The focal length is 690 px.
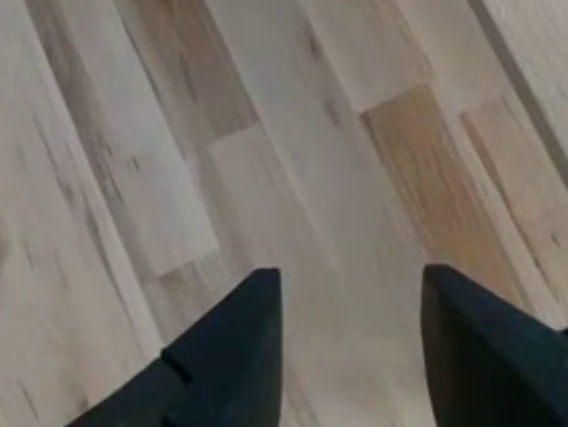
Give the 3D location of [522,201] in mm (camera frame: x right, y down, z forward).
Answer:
(114, -6, 328)

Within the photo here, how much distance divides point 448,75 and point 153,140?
0.500ft

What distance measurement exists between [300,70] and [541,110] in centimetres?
17.6

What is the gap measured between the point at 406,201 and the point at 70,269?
0.554ft

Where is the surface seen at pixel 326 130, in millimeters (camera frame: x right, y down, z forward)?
(21, -42, 341)

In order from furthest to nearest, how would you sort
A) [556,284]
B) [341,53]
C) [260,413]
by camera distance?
[341,53] → [556,284] → [260,413]

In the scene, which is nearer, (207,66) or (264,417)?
(264,417)

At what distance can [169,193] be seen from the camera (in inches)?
13.51

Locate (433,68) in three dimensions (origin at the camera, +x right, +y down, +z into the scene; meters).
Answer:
(0.075, -0.073, 0.340)

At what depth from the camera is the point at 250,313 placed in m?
0.088

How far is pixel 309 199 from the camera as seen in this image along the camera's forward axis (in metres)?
0.337

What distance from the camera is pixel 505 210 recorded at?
1.076 ft

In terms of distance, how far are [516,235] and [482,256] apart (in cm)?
1.9

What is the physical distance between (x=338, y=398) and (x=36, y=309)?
0.504 feet

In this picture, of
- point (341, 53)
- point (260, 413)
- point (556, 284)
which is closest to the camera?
point (260, 413)

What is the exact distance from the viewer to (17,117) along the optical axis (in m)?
0.355

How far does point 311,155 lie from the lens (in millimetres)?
340

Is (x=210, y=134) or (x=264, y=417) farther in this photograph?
(x=210, y=134)

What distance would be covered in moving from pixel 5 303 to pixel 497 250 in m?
0.242

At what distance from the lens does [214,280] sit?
0.336 metres

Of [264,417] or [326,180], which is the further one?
[326,180]

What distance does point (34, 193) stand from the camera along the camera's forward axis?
0.349 m

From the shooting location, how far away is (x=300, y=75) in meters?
0.345
